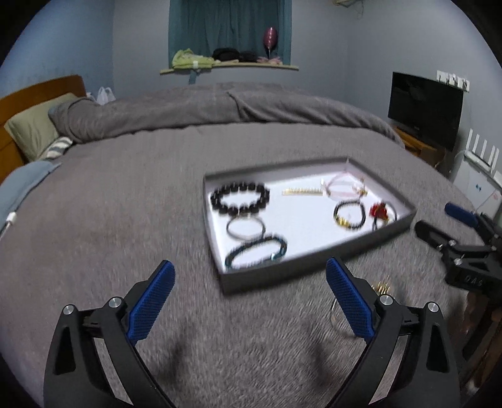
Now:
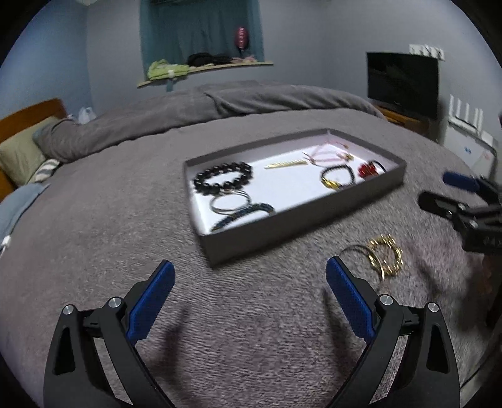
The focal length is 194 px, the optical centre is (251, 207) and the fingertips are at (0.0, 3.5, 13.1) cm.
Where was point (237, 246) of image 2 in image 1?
[250, 281]
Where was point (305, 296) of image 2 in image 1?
[303, 332]
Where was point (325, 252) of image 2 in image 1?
[326, 296]
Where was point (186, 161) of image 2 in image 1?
[205, 175]
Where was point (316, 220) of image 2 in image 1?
[323, 262]
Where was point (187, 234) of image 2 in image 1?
[202, 255]
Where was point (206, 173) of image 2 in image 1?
[224, 189]
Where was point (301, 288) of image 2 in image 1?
[301, 325]
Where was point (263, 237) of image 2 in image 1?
[273, 273]
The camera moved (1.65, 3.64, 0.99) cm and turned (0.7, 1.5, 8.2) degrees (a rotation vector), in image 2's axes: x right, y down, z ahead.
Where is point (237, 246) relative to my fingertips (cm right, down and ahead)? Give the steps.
In image 1: (250, 281)
Lens distortion: too large to triangulate
Estimated depth ≈ 15.7 cm
Right of the camera = (x − centre x) × depth ÷ focal length = (237 − 251) × 15.7 ÷ 194 = -1.1 cm
Down from the camera = (y − centre y) × depth ÷ focal length = (246 − 207) × 15.7 ÷ 194 = 3.2 cm
Offset = (right, down, depth) − fingertips = (-1.1, 3.2, 15.7) − (0.0, 3.5, 13.1) = (-1.1, -0.3, 2.6) cm
Between the fingers? no
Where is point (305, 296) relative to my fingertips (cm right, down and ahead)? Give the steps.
In image 1: (303, 332)
Lens distortion: too large to triangulate
Estimated depth ≈ 12.6 cm
Right of the camera ≈ 4.0 cm
Down from the camera ≈ 6.4 cm
Offset = (right, down, depth) − fingertips = (4.0, 6.4, 12.6) − (0.0, 3.5, 13.1) = (4.0, 2.9, -0.5) cm
Between the fingers? no
